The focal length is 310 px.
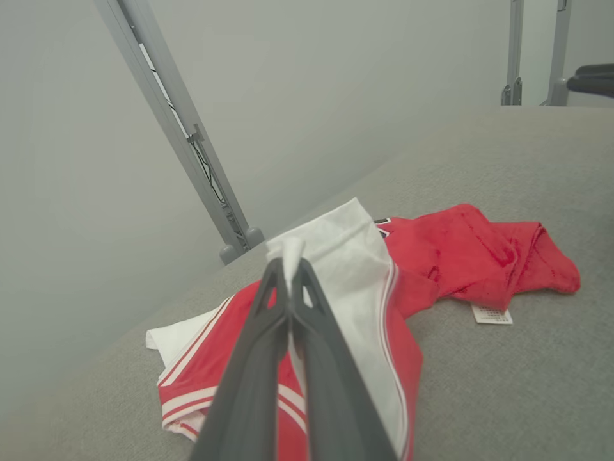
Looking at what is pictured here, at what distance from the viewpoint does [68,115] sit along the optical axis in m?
0.464

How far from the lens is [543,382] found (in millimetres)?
202

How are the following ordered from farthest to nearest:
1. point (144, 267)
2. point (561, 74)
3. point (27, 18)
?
point (561, 74)
point (144, 267)
point (27, 18)

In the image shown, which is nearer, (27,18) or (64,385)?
(64,385)

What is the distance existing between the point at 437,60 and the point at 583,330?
83.5cm

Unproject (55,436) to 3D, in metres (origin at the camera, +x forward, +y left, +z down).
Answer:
(0.262, 0.231, 0.189)

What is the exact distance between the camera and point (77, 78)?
45.7 cm

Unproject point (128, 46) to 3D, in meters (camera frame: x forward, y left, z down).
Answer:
(0.483, 0.280, -0.289)

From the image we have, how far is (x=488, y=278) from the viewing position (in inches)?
10.10

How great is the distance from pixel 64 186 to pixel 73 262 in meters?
0.136

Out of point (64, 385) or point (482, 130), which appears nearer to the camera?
point (64, 385)

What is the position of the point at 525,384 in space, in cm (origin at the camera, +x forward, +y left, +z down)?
(20.4, -14.4, 10.2)

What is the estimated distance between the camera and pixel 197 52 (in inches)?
21.46

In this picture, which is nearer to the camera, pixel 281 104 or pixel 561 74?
pixel 281 104

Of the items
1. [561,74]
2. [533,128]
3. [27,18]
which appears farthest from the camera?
[561,74]

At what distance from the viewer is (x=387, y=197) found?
0.444 m

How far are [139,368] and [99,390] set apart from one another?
1.73 inches

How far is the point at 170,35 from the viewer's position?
515 millimetres

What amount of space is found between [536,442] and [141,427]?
283mm

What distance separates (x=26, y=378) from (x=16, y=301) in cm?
16.8

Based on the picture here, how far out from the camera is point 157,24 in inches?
19.64

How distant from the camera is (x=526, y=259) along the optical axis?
0.265m

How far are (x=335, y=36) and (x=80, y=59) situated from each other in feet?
1.575
